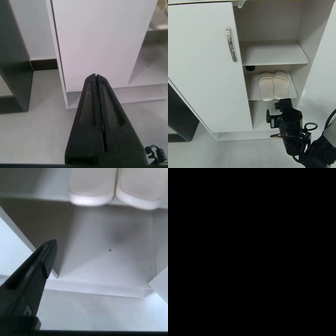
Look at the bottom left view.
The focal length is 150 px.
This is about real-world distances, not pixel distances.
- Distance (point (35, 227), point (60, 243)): 10.4 centimeters.
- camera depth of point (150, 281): 37.6 centimeters.
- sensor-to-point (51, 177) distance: 26.8 centimeters.
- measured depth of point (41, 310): 49.9 centimeters.
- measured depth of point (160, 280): 33.2 centimeters.
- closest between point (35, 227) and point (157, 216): Point (157, 216).
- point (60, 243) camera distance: 46.2 centimeters.
